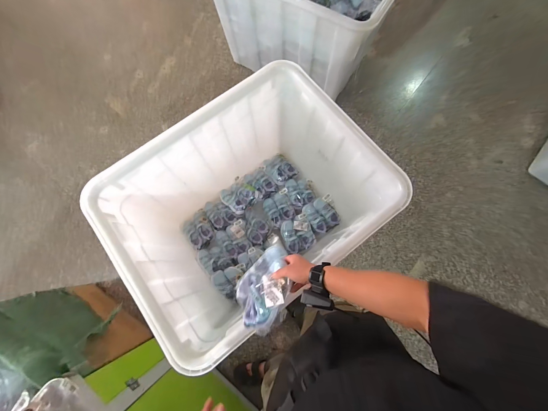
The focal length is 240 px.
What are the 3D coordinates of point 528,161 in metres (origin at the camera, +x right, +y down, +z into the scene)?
(1.661, -0.289, 1.545)

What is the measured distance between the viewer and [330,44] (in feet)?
3.82

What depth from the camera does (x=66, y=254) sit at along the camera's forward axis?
142.9 cm

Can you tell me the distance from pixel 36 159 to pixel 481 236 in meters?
2.94

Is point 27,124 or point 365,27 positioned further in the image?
point 27,124

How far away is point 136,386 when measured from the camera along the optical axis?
786 millimetres

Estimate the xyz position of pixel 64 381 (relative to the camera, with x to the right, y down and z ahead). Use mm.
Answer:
(-558, 468, 630)

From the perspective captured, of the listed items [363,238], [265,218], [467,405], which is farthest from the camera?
[265,218]

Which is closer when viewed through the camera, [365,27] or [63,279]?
[365,27]

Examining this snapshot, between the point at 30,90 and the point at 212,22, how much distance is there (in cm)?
143.6

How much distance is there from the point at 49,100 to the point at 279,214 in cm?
186.4

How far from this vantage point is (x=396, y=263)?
1.44 m

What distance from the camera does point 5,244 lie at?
4.756 ft

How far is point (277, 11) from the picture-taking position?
114.5 cm

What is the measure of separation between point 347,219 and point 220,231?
0.72 m

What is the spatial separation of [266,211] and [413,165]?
38.20 inches

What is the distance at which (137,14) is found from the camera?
1.94 m

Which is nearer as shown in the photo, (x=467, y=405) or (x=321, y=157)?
(x=467, y=405)

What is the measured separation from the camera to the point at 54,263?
4.638 feet

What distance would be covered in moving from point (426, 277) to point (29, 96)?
2998mm

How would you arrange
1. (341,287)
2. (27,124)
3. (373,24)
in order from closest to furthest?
1. (341,287)
2. (373,24)
3. (27,124)

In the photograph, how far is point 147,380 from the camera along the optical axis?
838mm

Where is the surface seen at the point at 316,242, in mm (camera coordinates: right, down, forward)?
(249, 216, 1375)
